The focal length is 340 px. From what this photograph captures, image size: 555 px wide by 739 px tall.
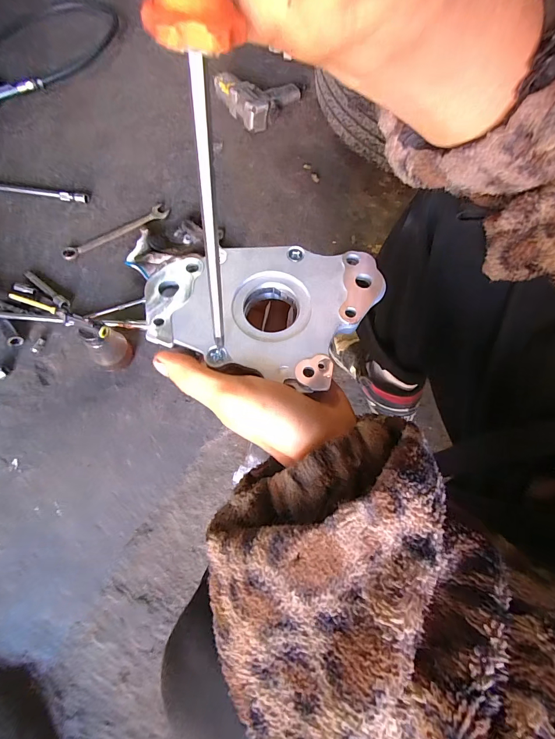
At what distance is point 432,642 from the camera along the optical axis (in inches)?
6.64

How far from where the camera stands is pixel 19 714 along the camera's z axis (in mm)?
546

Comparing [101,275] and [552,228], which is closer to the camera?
[552,228]

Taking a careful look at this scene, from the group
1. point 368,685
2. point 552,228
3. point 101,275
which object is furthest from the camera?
point 101,275

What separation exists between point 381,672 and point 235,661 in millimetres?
71

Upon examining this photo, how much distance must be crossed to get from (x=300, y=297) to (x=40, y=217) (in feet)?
2.823

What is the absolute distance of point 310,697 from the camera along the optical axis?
162mm

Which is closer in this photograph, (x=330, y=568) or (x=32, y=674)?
(x=330, y=568)

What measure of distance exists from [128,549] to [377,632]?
627mm

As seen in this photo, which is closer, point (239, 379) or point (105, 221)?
point (239, 379)

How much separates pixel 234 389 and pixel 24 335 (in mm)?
696

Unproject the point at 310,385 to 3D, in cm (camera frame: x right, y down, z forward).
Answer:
(2.1, 1.0, 21.0)

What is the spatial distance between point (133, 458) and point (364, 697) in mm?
613

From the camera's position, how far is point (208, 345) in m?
0.220

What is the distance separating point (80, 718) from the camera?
0.576 m

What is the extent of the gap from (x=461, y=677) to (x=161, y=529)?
0.614 metres

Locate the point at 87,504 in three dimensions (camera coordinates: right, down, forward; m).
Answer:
(-0.345, 0.245, 0.636)

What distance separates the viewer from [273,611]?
16.1 centimetres

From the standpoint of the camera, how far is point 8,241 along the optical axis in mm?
808

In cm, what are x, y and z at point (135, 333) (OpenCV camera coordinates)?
(-29.2, -7.5, 71.8)

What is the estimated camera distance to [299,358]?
21.7 centimetres

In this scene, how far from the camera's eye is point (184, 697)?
0.195 metres

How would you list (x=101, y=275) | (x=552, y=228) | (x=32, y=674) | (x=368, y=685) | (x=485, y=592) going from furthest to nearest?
(x=101, y=275) → (x=32, y=674) → (x=552, y=228) → (x=485, y=592) → (x=368, y=685)
